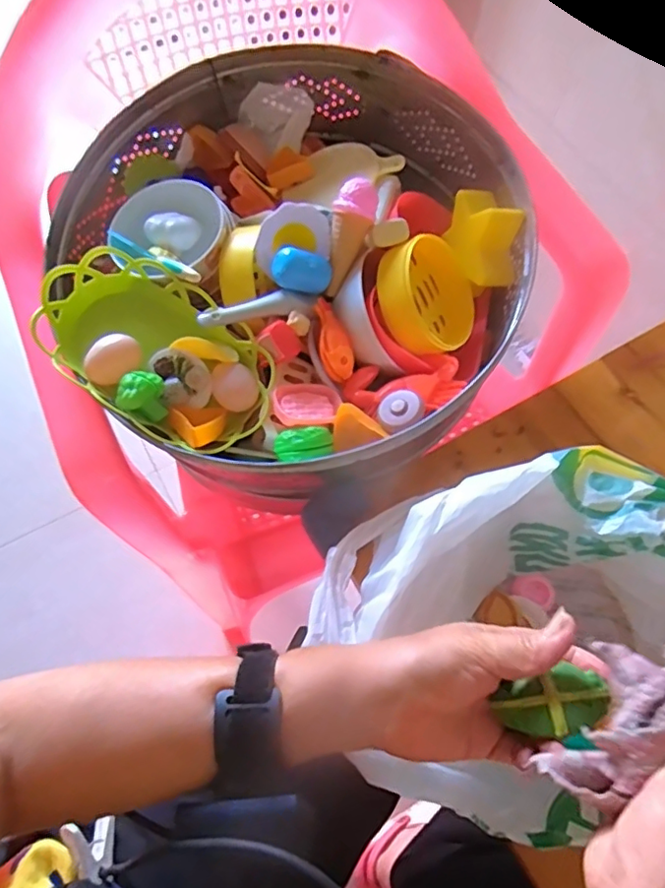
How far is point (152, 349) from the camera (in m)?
0.433
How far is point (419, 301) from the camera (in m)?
0.482
